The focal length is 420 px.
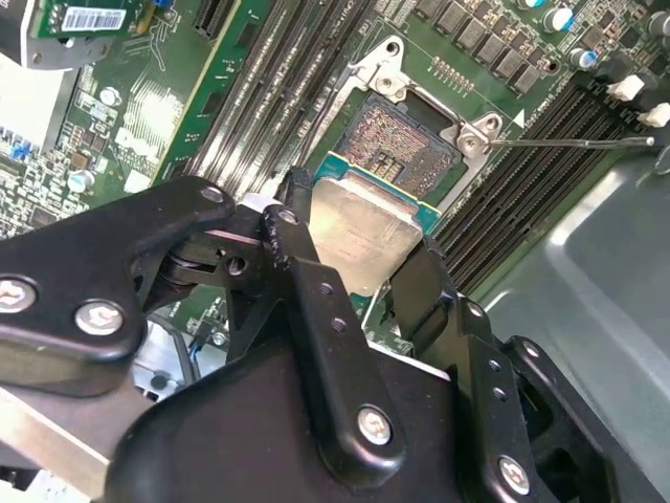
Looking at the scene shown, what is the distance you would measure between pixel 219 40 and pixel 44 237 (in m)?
0.10

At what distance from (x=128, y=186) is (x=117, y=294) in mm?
157

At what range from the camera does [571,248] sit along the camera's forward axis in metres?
0.20

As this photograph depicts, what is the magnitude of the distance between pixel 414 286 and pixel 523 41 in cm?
11.5

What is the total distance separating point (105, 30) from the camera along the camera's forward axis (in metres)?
0.14

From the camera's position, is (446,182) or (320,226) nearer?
(320,226)

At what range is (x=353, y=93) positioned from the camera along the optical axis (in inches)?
7.07

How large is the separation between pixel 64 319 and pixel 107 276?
0.01 m

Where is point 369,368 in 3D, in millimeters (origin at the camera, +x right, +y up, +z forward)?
(6, -21, 72)

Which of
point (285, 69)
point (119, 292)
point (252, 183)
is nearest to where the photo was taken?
point (119, 292)

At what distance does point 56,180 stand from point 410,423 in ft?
0.67

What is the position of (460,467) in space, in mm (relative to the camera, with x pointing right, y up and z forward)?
(22, -37, 70)

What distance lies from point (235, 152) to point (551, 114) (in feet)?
0.47

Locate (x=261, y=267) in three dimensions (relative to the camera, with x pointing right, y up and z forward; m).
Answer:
(-0.018, -0.005, 0.106)

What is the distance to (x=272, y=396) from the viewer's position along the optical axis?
66mm

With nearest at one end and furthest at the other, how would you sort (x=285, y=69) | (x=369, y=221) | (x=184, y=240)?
(x=184, y=240) < (x=369, y=221) < (x=285, y=69)

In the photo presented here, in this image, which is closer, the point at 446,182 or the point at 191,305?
the point at 446,182

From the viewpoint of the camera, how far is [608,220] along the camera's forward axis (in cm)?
19.1

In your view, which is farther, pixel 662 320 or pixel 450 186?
pixel 450 186

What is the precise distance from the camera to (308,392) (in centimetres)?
6.8

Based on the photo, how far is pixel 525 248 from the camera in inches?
8.55

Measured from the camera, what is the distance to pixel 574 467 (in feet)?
0.29

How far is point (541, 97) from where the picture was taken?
0.18 metres
